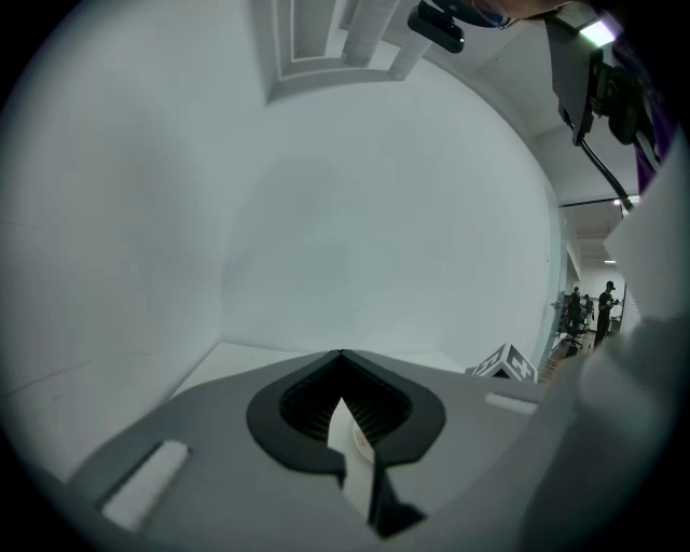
Does the camera see the point at (428, 396) from a shorter distance than the point located at (342, 422)? Return a boolean.
true
Need depth of the point at (249, 334) from the camera. Use a full sentence.
Seen from the camera, the point at (249, 334) lies at a depth of 17.4in.
Tell me how far into the scene the point at (317, 214) sits, measured from the camera. Tell me briefly.
The depth of the point at (317, 214) is 18.3in.
Range to the point at (302, 286)? Tell me briefly.
The depth of the point at (302, 286) is 18.4in.
Work out how far the point at (290, 243) is from the camera's viewpoint. Use a full sentence.
The estimated depth of the point at (290, 243) from the camera is 17.9in.
So how far away from us is the point at (411, 149) in this picture? Tell me briefly.
The depth of the point at (411, 149) is 20.5in.
Depth reading at the point at (457, 140)? Use a full sentence.
Judging by eye, the point at (457, 140) is 22.6in from the camera.
